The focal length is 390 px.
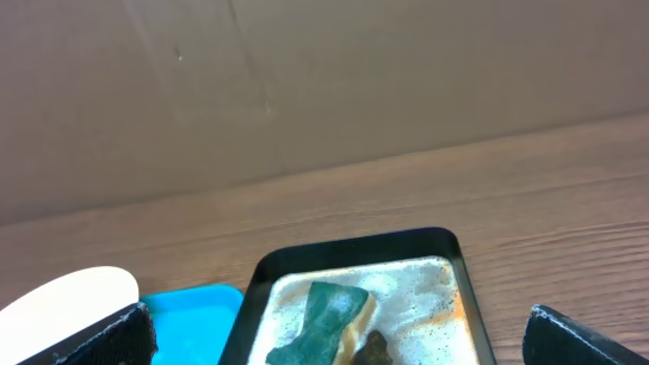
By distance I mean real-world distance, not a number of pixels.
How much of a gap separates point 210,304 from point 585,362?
373mm

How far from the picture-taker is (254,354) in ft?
1.000

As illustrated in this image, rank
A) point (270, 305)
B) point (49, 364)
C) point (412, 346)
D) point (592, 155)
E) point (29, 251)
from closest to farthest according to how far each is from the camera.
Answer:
point (49, 364)
point (412, 346)
point (270, 305)
point (592, 155)
point (29, 251)

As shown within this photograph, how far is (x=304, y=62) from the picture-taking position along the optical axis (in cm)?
56.7

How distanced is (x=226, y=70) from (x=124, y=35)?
0.510 ft

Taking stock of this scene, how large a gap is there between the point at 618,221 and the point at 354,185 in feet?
1.037

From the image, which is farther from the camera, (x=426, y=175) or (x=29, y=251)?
(x=29, y=251)

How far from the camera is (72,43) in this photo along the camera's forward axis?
592 mm

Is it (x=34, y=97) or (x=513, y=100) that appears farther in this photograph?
(x=34, y=97)

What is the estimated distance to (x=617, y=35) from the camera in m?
0.500

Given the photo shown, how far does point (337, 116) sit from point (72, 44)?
415mm

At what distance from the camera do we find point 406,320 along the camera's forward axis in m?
0.302

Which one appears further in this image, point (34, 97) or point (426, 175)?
point (34, 97)

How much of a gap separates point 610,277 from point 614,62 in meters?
0.364

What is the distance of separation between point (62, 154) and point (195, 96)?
0.955 feet

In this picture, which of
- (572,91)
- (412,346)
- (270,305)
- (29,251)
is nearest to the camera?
(412,346)

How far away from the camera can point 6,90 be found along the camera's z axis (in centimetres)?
64.7

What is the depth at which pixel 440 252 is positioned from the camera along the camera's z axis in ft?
1.163

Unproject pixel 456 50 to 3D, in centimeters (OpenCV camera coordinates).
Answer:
(18.4, -18.4, 53.4)

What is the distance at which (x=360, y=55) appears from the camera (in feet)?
1.814

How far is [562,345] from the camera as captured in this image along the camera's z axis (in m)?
0.077

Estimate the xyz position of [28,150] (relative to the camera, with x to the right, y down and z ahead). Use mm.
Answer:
(-532, -57, 706)

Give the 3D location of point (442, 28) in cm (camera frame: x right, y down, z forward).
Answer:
(16.1, -21.1, 52.2)
